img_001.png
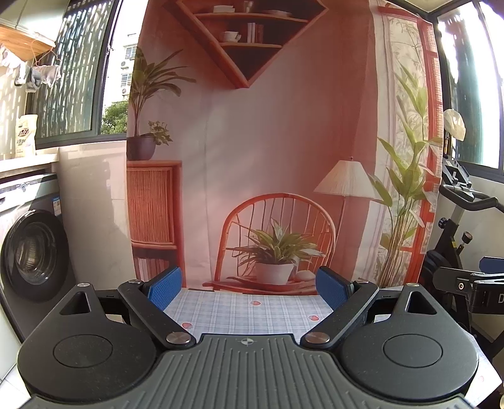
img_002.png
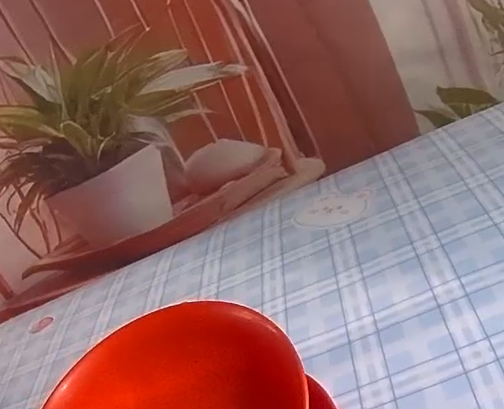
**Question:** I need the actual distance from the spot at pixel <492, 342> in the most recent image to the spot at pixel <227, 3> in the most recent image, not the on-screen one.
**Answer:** Around 414 millimetres

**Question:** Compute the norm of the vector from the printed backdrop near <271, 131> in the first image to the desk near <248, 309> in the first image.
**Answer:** Around 546 millimetres

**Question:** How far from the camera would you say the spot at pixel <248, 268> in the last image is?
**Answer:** Around 419 millimetres

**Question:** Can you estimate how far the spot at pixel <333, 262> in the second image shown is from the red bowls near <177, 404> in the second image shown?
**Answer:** Around 192 millimetres

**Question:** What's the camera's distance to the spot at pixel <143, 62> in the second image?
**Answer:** Around 563 millimetres

